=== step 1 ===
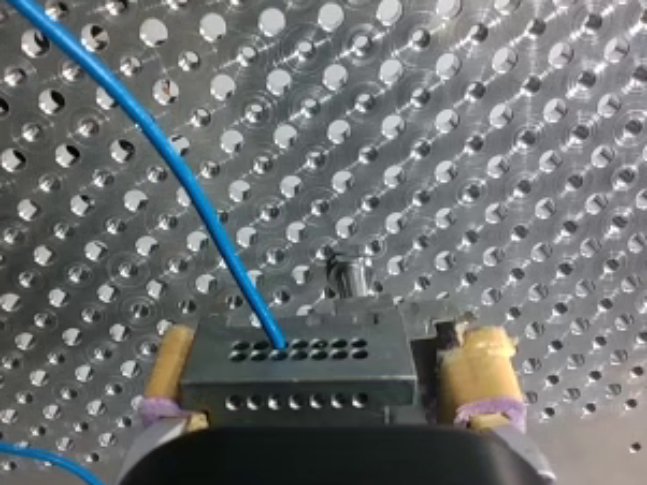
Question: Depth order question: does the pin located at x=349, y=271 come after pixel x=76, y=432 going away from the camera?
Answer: no

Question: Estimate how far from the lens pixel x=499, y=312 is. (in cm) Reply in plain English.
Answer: About 28.2cm from the camera.

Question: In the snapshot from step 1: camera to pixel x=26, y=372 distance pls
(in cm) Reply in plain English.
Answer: About 28.6cm.

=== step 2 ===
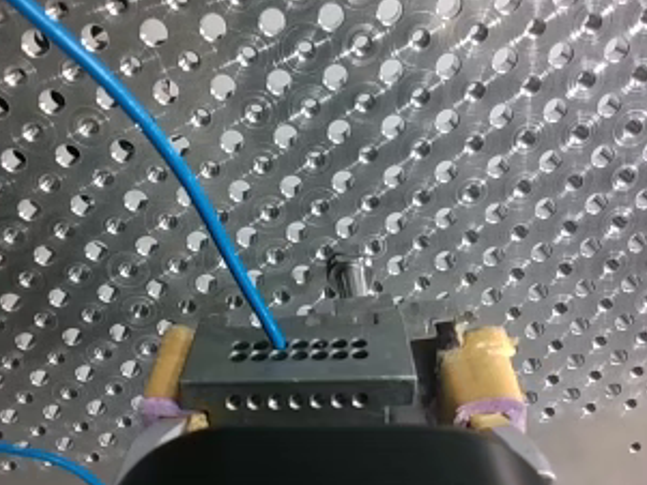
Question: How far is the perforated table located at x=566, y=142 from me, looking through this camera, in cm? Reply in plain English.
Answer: Approximately 24.7cm.

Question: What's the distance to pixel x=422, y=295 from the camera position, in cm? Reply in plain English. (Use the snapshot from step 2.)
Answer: Maybe 27.6cm.

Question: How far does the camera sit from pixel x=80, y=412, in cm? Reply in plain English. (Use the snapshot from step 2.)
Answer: It's 29.8cm away.

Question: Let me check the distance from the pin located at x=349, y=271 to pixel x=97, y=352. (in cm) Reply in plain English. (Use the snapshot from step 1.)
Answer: Close to 11.7cm.

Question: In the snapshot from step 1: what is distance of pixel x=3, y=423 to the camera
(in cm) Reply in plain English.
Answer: It's 29.9cm away.

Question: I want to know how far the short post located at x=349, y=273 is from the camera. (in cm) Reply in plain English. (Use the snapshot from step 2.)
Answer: I'd say 26.5cm.

